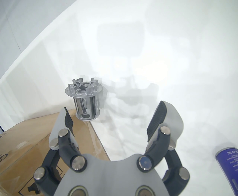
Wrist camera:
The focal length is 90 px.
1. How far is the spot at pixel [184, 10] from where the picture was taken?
Maybe 9.3 centimeters.
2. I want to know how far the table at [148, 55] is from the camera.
12.4 centimeters.
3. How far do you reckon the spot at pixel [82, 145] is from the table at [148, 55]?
~19.8 centimeters
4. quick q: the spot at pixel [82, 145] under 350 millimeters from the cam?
yes
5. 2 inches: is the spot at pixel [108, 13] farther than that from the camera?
yes
